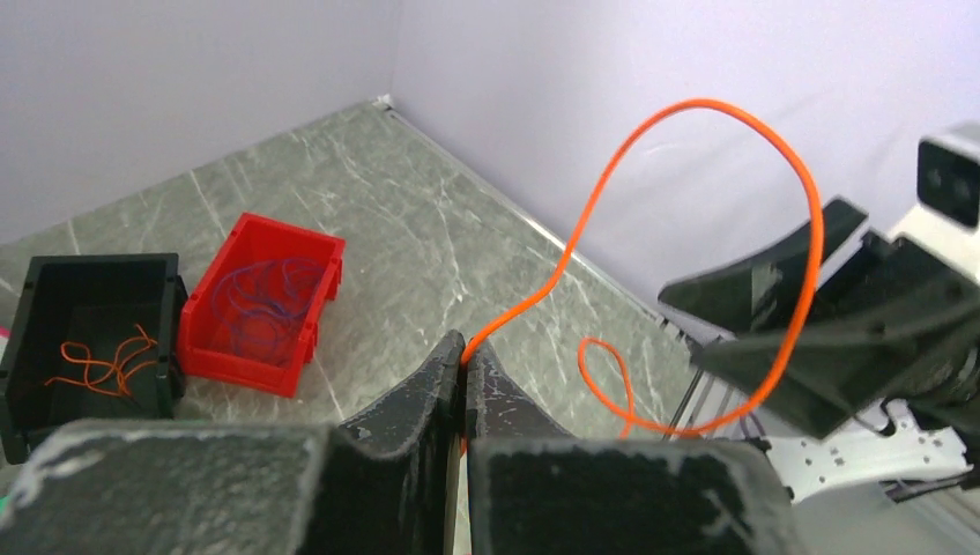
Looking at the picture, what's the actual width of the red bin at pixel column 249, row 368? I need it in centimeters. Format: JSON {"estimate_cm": 12.3}
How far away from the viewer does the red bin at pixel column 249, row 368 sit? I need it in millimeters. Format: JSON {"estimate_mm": 498}
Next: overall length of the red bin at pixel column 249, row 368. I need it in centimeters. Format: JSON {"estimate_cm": 18.4}
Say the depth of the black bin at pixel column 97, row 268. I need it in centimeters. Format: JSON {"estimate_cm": 48.8}
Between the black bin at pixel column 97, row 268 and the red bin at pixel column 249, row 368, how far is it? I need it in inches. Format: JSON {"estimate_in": 7.0}
